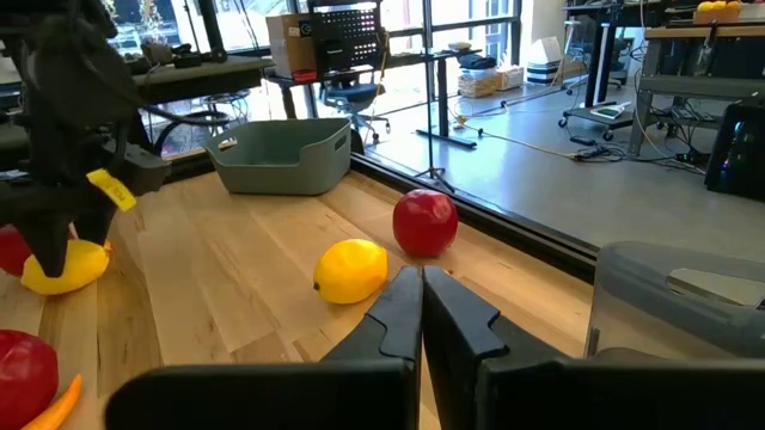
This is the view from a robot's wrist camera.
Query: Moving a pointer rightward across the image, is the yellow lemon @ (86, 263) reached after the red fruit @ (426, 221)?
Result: no
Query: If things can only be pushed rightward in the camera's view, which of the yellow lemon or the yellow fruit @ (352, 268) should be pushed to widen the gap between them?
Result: the yellow fruit
